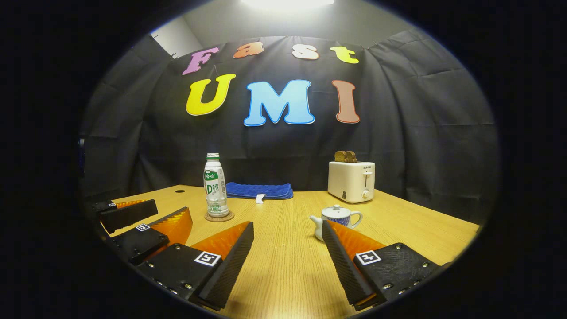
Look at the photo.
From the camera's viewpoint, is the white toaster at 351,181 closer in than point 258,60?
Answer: yep
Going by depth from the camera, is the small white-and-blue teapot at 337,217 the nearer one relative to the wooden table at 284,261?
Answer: nope
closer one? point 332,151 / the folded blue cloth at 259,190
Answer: folded blue cloth at 259,190
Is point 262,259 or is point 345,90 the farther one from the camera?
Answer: point 345,90
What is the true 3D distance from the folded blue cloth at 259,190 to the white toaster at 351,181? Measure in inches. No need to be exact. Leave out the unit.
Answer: 15
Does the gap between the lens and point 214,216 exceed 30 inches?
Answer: nope
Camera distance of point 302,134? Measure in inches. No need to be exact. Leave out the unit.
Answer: 27
